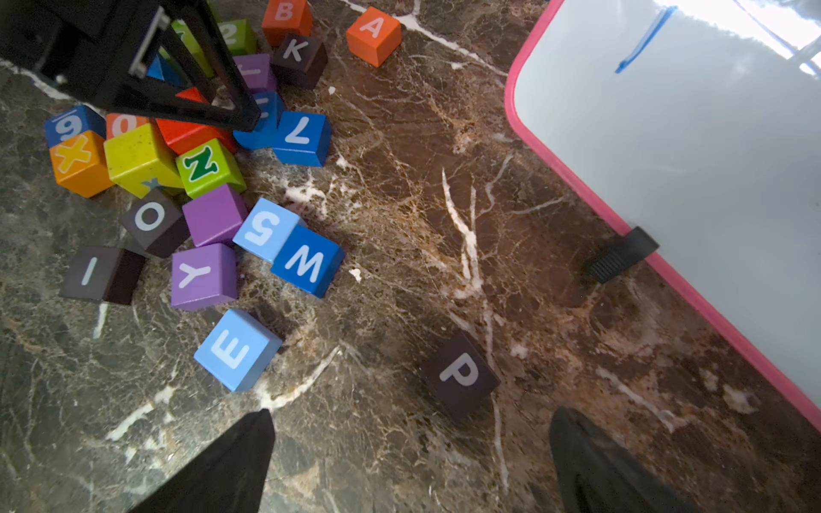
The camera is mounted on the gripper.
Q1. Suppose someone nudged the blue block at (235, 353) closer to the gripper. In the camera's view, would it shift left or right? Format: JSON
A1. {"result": "right"}

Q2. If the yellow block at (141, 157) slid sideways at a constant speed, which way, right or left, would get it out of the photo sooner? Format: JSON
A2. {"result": "left"}

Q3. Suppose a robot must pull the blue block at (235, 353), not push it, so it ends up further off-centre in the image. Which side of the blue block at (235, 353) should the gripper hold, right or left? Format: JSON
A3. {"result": "left"}

